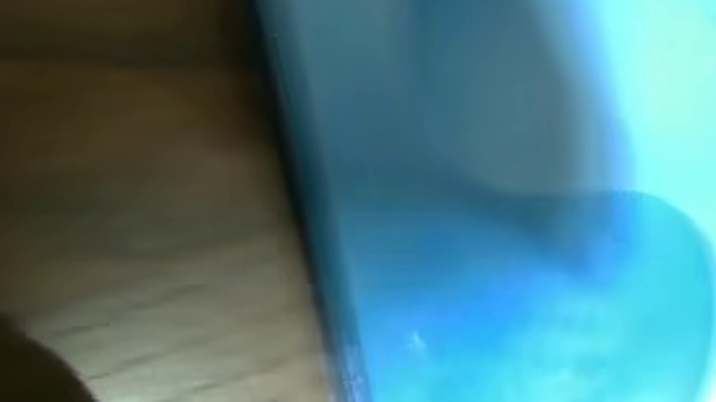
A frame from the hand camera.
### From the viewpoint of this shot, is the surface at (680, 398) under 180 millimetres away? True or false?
True

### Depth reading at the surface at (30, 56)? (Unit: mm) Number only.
85

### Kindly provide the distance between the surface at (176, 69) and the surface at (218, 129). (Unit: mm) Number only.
8

